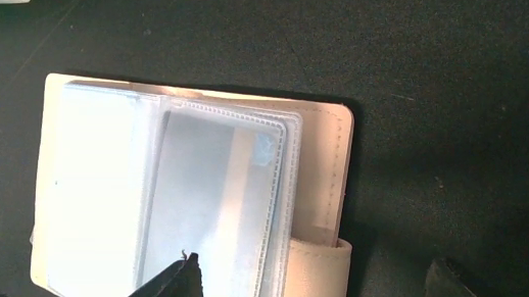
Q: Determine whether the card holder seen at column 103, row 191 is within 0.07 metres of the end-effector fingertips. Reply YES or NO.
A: NO
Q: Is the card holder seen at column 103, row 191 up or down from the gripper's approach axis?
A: down
